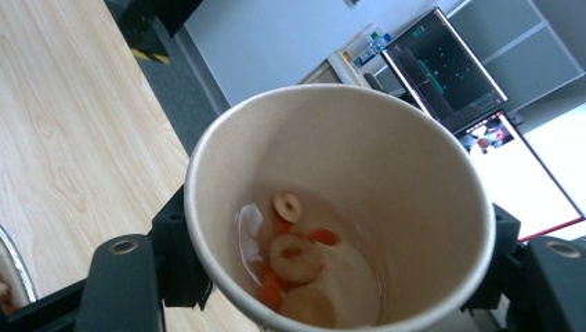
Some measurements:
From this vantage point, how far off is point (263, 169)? Approximately 10.8 centimeters.
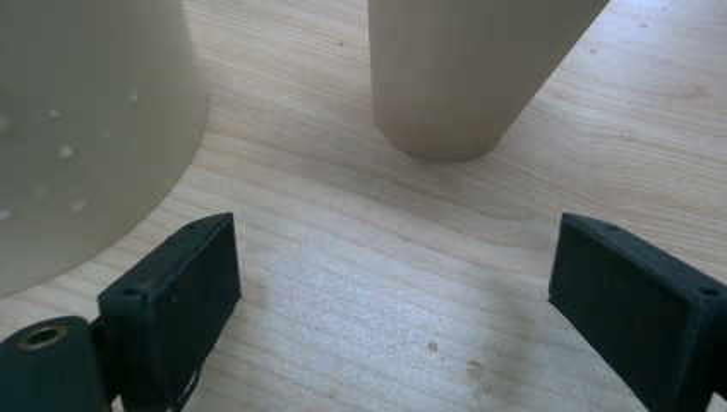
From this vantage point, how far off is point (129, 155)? Approximately 10.3 centimeters.
